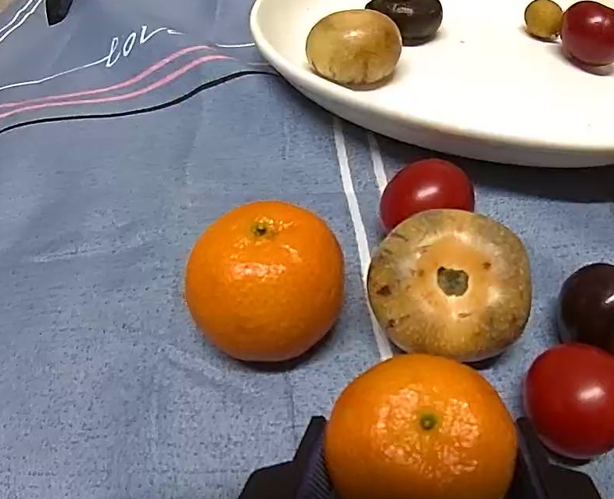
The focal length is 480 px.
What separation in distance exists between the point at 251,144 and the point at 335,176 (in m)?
0.045

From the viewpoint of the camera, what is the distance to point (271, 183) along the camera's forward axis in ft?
0.626

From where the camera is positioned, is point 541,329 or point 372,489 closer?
point 372,489

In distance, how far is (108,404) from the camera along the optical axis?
0.132 meters

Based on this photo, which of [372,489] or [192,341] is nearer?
[372,489]

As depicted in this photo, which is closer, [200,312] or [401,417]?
[401,417]

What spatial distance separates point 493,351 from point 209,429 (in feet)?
0.266

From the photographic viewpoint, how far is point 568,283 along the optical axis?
0.406ft

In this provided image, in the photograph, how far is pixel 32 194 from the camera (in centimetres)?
20.3

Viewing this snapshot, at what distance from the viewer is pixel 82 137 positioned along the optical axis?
0.227 meters

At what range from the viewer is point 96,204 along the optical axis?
19.2cm

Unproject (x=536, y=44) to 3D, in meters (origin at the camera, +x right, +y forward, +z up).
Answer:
(0.134, 0.255, 0.132)

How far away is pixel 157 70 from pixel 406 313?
0.698 ft

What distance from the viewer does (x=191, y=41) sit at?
0.259 metres

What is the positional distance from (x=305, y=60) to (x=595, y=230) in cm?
15.8

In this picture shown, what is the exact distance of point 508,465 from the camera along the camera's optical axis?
0.086 metres

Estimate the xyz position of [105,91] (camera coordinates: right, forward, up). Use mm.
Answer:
(-122, 257, 94)

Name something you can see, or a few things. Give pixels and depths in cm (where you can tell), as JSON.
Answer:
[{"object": "red fruit", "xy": [594, 34], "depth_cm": 21.4}, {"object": "dark fruit", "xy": [404, 14]}, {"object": "white oval plate", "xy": [497, 123]}, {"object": "small tan fruit", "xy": [543, 19], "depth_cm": 24.9}, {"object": "large tan fruit", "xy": [450, 293], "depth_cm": 11.8}, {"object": "orange mandarin", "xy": [422, 448], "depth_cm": 8.5}]
